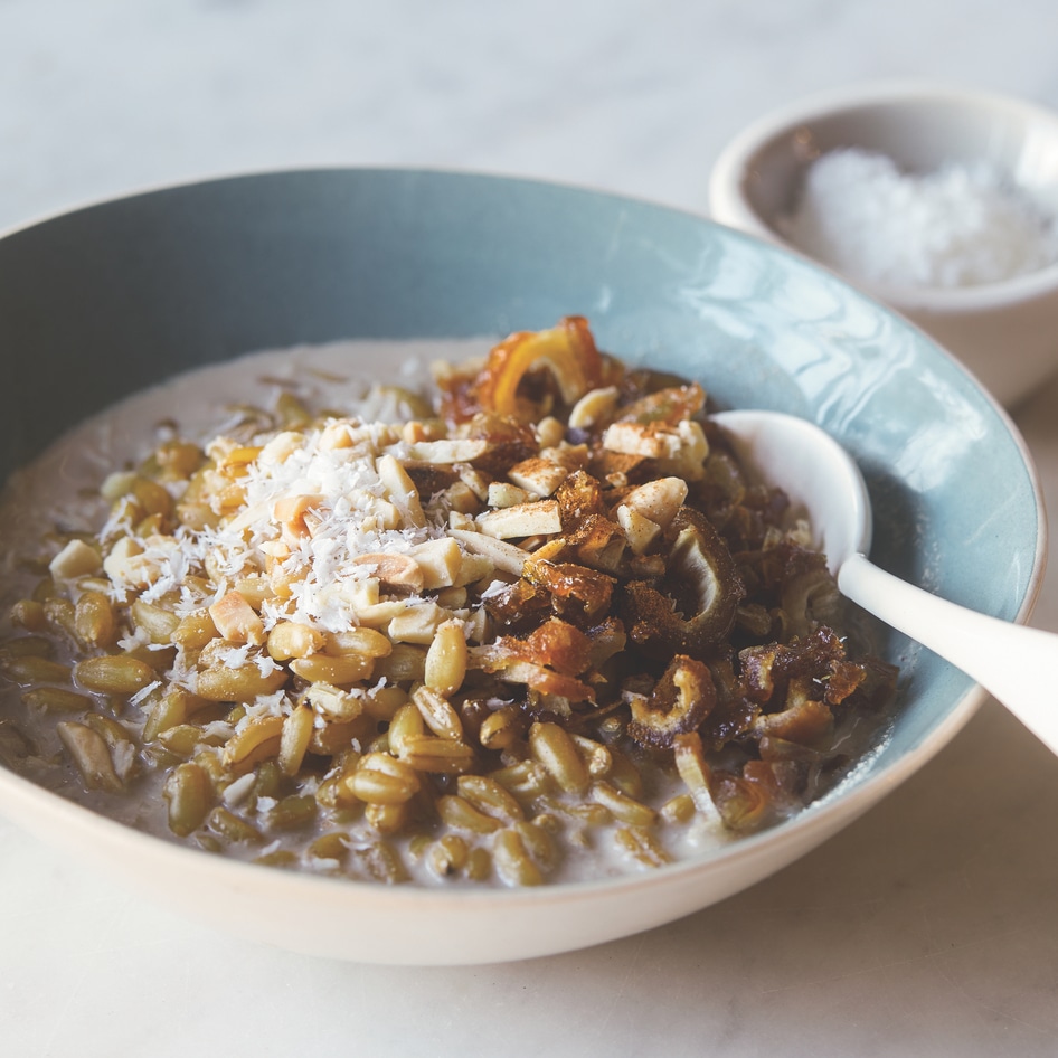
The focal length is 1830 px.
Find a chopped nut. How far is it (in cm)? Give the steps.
Location: (522, 520)
Endpoints: (478, 526), (560, 516)
Size in pixels = √((560 − 478)² + (526 − 516)²) = 83 px
Real size ≈ 1.3 cm
Depth = focal length × real size ÷ size in pixels = 1830 × 1.3 ÷ 83 = 28.7 cm
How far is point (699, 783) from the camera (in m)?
0.264
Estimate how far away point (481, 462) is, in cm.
30.3
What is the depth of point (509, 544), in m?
0.287
